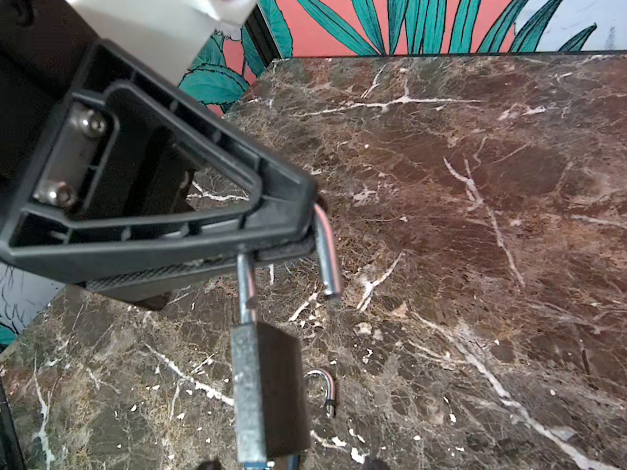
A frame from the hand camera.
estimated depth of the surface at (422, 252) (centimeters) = 37.7
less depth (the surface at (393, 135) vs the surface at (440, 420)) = surface at (440, 420)
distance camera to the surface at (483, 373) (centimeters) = 29.2
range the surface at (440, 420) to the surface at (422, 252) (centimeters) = 14.6
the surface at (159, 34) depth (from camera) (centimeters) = 14.6
